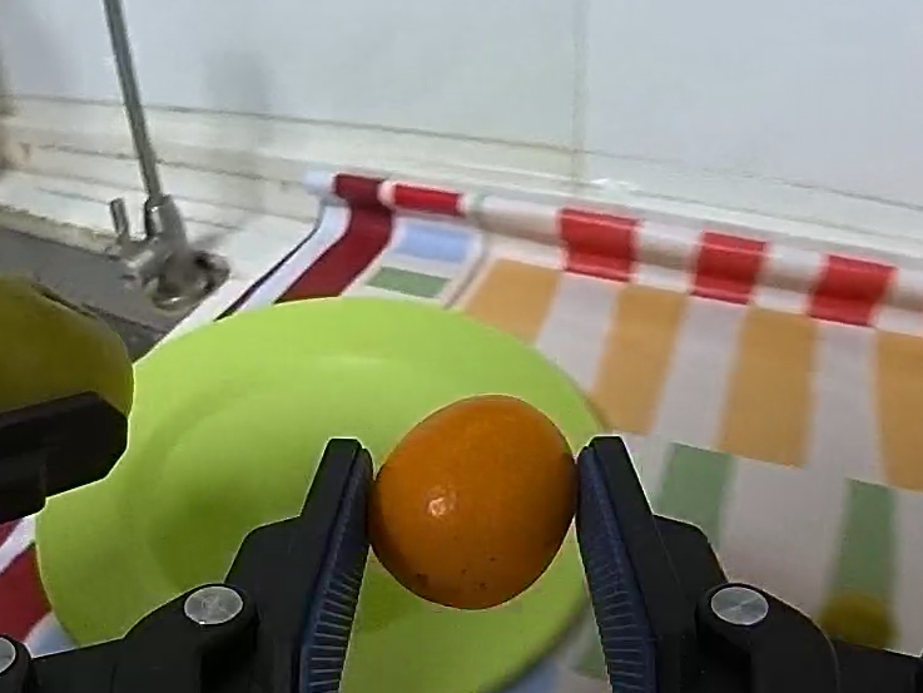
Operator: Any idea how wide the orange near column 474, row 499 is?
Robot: Something like 29 mm.
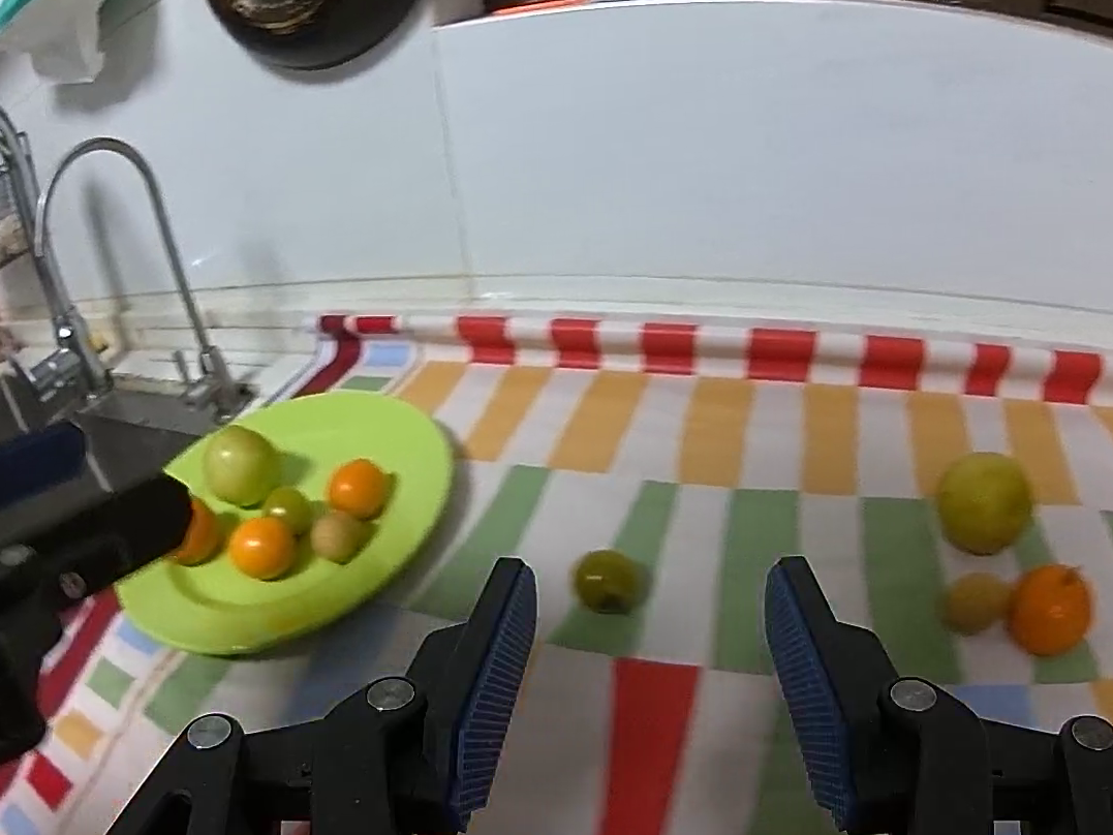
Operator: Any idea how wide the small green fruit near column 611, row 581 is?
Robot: Something like 32 mm.
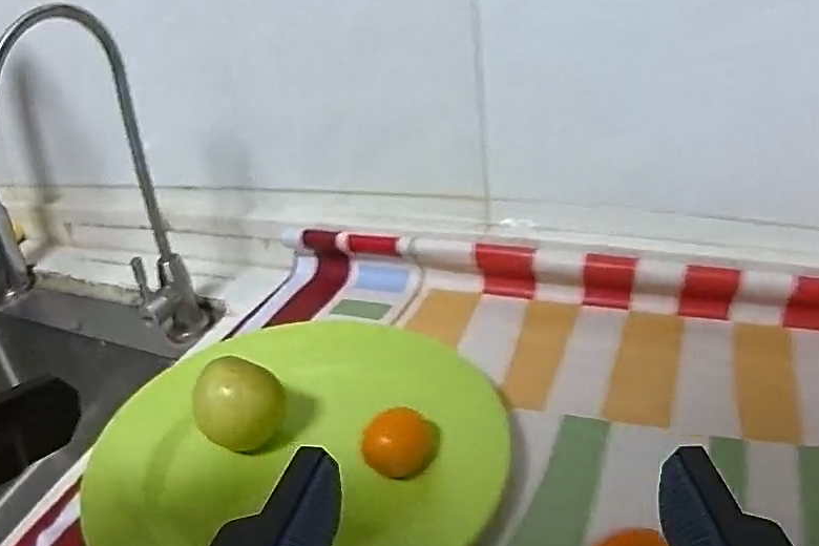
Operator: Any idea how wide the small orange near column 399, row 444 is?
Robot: Something like 34 mm.
